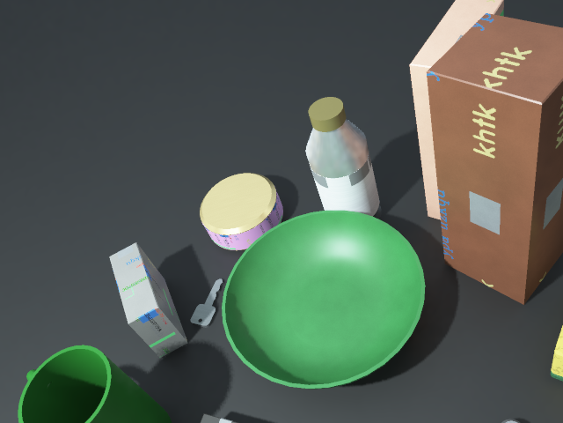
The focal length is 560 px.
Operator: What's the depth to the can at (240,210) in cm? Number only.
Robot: 57.1
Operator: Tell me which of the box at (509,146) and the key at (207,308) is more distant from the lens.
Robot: key
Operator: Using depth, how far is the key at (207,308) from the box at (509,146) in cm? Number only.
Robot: 31.8
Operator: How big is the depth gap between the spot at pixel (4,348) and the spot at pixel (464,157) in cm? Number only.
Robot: 19.8
